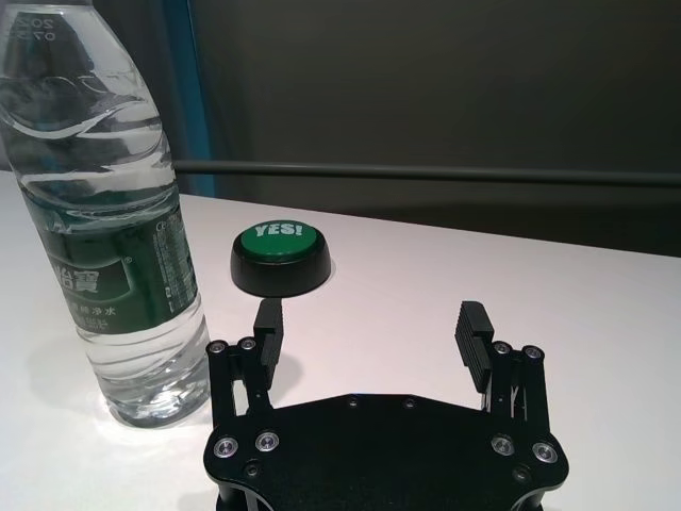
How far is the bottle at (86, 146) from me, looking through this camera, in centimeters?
15.7 centimeters

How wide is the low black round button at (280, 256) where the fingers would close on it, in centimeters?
8.1 centimeters

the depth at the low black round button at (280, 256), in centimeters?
33.3 centimeters

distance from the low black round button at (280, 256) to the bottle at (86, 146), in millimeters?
187 millimeters

